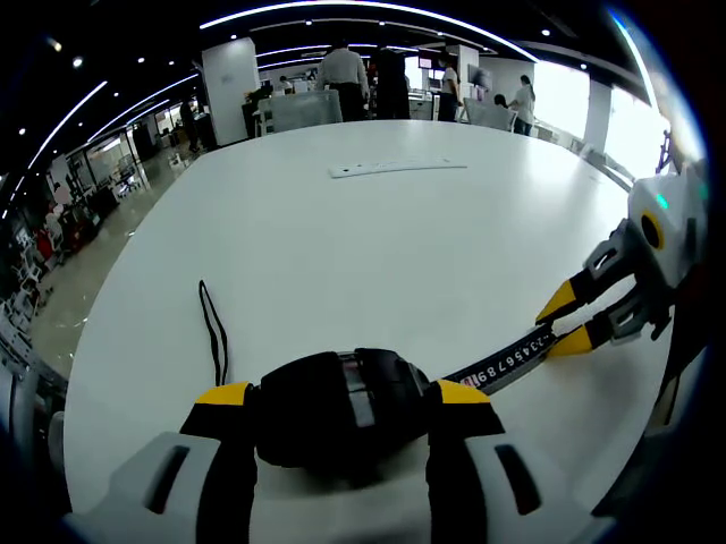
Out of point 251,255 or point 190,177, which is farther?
point 190,177

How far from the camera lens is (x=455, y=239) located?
26.4 centimetres

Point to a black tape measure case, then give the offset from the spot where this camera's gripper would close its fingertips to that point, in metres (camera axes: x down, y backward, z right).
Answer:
[344, 406], offset (-0.008, 0.033, -0.007)

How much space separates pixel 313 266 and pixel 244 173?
1.250ft

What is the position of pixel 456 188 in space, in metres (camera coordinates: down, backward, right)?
(-0.146, -0.363, 0.175)

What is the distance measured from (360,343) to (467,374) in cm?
8.5

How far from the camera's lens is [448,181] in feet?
1.254

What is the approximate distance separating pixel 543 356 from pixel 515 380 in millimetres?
41

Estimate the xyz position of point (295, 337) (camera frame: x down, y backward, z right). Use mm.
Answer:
(51, -185, -47)

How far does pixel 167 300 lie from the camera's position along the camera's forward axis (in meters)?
0.215

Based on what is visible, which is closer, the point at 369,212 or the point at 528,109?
the point at 369,212

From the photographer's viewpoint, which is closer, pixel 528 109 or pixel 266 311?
pixel 266 311

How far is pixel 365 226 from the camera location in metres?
0.288

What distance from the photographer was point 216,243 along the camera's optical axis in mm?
285

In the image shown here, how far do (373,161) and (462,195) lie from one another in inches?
8.07

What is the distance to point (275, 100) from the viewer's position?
1190mm

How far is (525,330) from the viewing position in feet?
0.563

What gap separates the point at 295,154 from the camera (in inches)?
21.12
